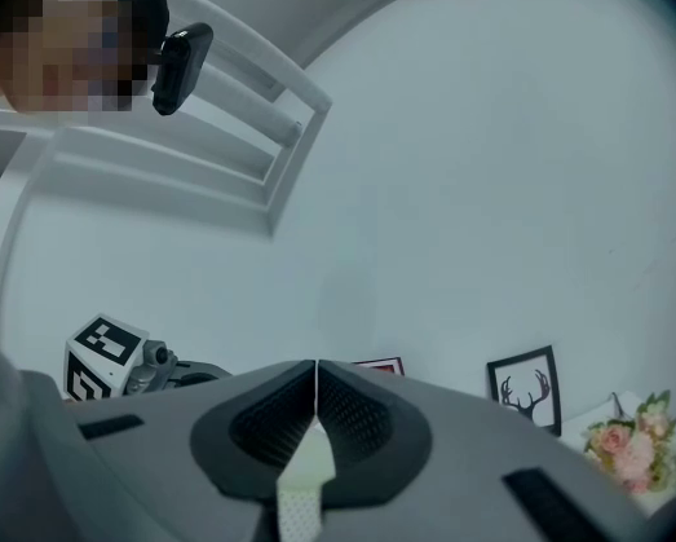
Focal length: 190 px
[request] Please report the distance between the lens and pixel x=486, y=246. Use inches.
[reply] 15.2in
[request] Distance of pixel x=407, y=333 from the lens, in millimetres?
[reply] 483mm
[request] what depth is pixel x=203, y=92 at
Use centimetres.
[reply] 42.5cm
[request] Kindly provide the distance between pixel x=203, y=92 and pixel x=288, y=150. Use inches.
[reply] 17.2in
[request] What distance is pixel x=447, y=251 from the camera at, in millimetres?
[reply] 438mm
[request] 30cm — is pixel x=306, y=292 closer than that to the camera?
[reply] No
